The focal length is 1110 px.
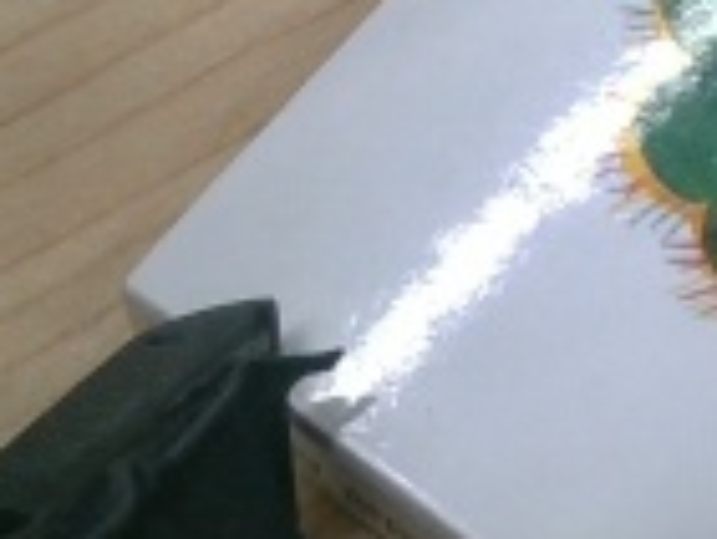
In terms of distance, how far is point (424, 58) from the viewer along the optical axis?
103 mm

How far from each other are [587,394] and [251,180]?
1.40 inches

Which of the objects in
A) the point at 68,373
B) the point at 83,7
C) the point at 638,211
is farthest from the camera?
the point at 83,7

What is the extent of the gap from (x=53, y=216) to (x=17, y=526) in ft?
0.230

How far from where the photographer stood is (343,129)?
10.2 centimetres

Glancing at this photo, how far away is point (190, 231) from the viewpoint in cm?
10.0

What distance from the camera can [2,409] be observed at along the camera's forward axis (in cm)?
12.0

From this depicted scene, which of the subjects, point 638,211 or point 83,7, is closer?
point 638,211

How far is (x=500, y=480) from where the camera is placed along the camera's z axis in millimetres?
99

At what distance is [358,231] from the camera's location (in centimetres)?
10.2

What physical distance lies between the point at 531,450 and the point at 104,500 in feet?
0.143

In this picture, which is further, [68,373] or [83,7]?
[83,7]

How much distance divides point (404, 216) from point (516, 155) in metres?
0.013

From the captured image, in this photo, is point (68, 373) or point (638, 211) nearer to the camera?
point (638, 211)

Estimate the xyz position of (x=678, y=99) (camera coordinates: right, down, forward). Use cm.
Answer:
(2.9, -1.6, 9.9)

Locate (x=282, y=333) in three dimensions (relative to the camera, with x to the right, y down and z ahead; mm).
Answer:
(-6, 5, 96)

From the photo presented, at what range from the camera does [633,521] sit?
0.097 m

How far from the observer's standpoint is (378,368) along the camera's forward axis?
100mm

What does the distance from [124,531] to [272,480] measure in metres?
0.023

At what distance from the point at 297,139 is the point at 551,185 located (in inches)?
0.90

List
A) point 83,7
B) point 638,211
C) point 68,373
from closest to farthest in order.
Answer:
point 638,211, point 68,373, point 83,7

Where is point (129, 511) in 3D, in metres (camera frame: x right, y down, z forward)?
(-0.013, 0.014, 0.068)

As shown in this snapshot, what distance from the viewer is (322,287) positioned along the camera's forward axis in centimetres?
9.7
